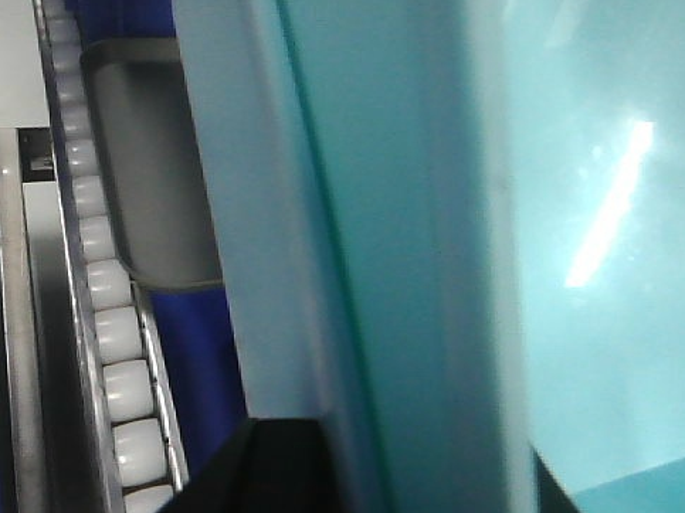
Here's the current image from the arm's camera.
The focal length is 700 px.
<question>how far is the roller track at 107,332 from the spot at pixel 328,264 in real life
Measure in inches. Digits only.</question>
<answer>14.1</answer>
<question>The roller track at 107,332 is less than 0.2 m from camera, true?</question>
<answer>No</answer>
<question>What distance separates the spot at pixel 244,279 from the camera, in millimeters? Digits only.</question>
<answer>142</answer>
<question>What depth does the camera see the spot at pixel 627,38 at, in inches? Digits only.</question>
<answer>7.5</answer>
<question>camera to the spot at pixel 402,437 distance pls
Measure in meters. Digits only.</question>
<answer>0.079</answer>
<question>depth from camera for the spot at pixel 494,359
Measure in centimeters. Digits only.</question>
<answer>6.3</answer>
